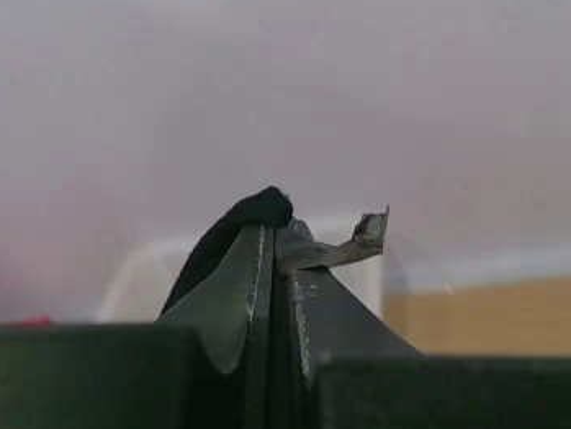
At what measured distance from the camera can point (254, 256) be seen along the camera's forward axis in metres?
0.124

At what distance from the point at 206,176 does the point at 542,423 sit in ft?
2.446

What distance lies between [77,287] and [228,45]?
47.0cm

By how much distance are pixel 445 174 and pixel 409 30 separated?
0.182m

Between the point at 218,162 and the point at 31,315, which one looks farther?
the point at 31,315

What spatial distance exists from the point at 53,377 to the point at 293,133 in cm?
68.5

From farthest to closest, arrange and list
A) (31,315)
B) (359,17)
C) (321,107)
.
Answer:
(31,315) → (321,107) → (359,17)

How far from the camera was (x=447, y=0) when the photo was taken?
23.15 inches

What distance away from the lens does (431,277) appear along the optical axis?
0.812 metres

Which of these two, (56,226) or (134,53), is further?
(56,226)

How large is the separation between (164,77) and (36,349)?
2.226 feet

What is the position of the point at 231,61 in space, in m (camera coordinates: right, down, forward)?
(-0.056, -0.160, 0.661)

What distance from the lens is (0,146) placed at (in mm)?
780

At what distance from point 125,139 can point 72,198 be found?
131mm

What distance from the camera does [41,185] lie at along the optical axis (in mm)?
816

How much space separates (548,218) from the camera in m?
0.745

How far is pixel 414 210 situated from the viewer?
76.2cm

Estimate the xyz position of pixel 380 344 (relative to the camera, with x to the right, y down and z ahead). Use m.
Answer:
(0.012, 0.017, 0.084)

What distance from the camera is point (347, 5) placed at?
604mm

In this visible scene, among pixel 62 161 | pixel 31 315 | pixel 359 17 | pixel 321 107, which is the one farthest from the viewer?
pixel 31 315

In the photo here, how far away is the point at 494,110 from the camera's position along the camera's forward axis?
0.660 metres

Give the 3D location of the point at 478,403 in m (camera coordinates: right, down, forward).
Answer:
(0.010, 0.010, 0.034)

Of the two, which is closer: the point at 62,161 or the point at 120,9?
the point at 120,9
